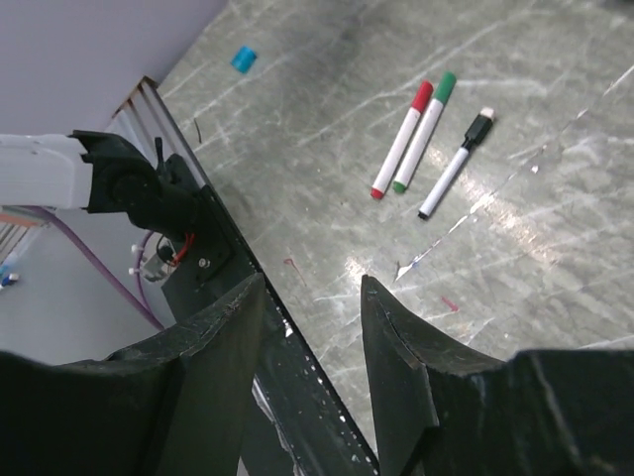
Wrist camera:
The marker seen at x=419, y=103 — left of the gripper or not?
No.
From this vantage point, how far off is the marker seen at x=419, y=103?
37.5 centimeters.
